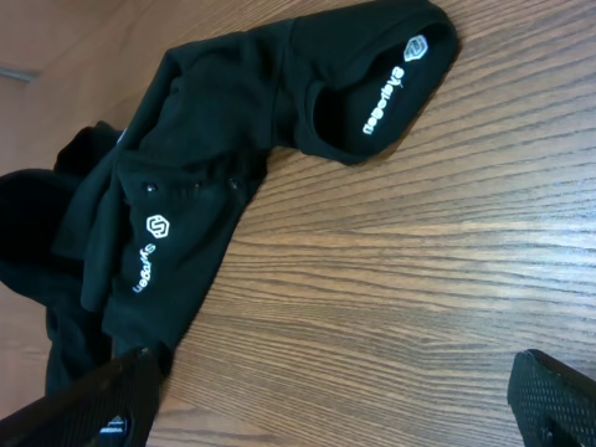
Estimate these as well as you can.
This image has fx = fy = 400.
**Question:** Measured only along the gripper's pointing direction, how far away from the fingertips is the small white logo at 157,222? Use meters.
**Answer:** Approximately 0.275m

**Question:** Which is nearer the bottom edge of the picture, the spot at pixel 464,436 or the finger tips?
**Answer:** The spot at pixel 464,436

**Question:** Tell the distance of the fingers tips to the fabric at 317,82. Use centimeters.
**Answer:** Approximately 24.5cm

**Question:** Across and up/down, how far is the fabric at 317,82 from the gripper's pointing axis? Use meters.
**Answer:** 0.014m to the left; 0.041m up

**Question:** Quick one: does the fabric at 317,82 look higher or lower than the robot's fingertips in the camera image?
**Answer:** Higher

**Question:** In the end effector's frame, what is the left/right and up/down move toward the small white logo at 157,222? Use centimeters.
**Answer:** 17.1cm to the left; 8.9cm down

